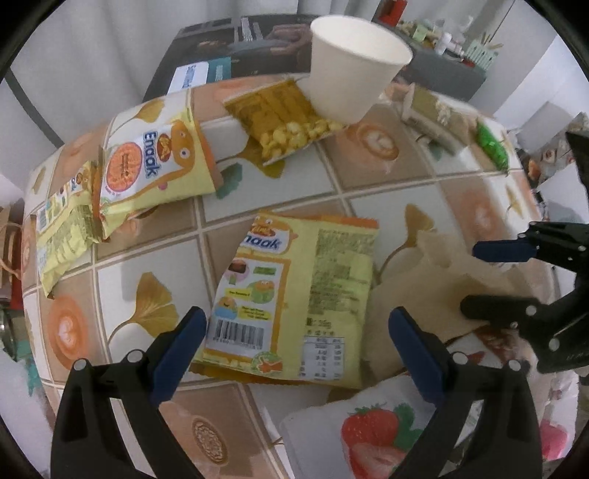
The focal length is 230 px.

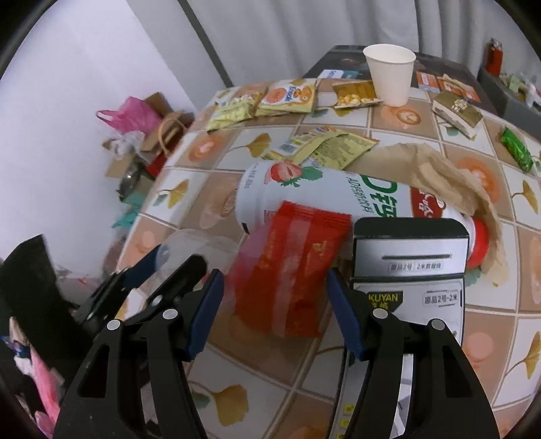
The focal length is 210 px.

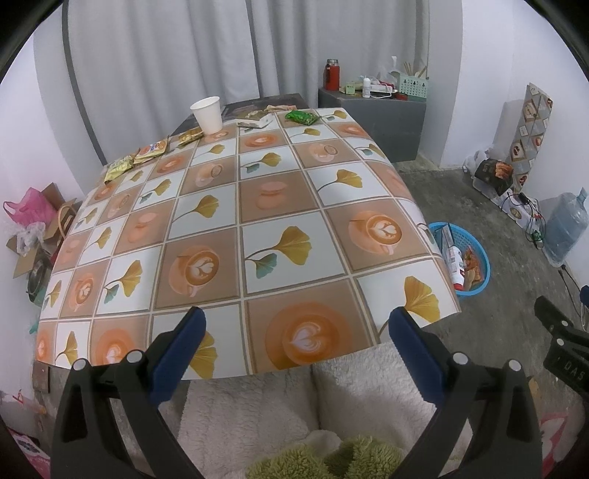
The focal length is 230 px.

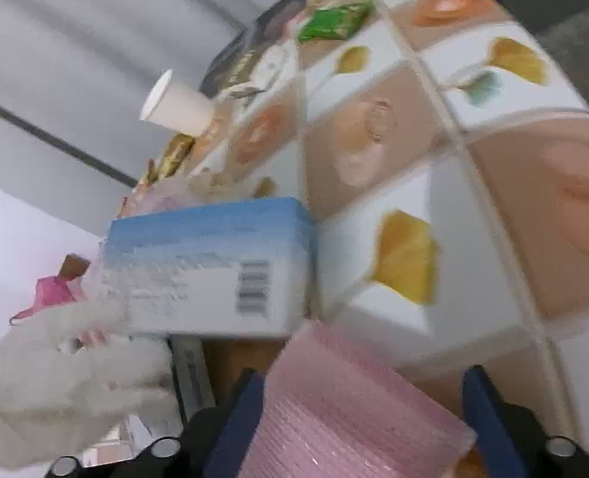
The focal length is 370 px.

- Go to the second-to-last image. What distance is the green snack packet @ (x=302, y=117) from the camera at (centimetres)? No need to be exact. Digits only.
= 45
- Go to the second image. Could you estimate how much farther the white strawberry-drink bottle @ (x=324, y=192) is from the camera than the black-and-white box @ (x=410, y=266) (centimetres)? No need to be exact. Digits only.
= 3
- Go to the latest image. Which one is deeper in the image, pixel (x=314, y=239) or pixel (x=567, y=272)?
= pixel (x=314, y=239)
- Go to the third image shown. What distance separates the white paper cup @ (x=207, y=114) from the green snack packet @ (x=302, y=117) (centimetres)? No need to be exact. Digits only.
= 22
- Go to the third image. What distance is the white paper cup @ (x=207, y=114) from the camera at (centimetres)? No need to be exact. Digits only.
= 44
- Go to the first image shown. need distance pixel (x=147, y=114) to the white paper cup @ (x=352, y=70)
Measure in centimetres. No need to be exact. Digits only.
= 19
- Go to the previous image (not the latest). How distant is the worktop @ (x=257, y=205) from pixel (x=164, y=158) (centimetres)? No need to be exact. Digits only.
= 33
